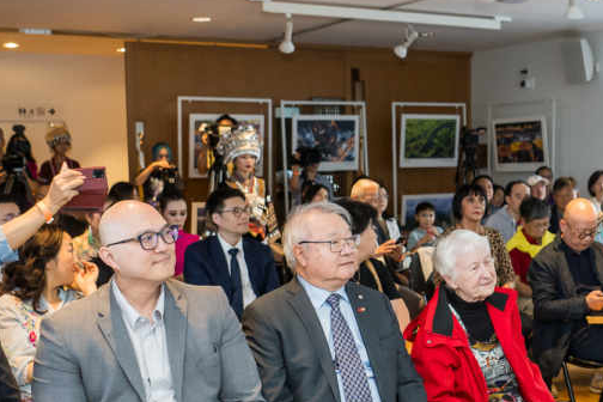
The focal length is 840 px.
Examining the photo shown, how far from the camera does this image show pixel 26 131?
12.2 m

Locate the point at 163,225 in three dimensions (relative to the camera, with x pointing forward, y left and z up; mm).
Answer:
(2608, 410, -77)

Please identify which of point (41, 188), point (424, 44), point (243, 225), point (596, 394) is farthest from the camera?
point (424, 44)

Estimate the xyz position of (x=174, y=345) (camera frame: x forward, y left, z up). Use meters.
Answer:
(2.55, 0.37, -0.43)

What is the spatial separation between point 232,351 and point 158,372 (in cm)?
23

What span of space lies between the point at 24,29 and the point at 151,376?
8125 mm

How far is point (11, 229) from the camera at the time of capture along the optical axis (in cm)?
292

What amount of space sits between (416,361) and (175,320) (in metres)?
0.92

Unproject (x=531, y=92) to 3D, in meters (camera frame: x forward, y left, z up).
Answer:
(11.02, -3.07, 1.45)

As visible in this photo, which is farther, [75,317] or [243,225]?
[243,225]

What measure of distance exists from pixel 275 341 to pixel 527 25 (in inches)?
305

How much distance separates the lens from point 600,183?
28.5 feet

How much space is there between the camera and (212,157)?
9.37 meters

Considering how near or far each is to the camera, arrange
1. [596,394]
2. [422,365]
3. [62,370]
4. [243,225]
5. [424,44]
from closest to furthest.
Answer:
[62,370]
[422,365]
[243,225]
[596,394]
[424,44]

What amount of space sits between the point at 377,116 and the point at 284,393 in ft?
30.9

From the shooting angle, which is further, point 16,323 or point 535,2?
point 535,2

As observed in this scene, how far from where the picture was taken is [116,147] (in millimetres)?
12550

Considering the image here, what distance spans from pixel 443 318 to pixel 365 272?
1.39 meters

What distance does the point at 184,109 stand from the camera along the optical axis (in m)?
11.1

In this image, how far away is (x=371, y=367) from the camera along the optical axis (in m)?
2.79

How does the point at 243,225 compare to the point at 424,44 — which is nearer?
the point at 243,225

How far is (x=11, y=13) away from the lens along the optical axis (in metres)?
8.86

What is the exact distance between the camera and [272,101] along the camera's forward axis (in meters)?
11.5
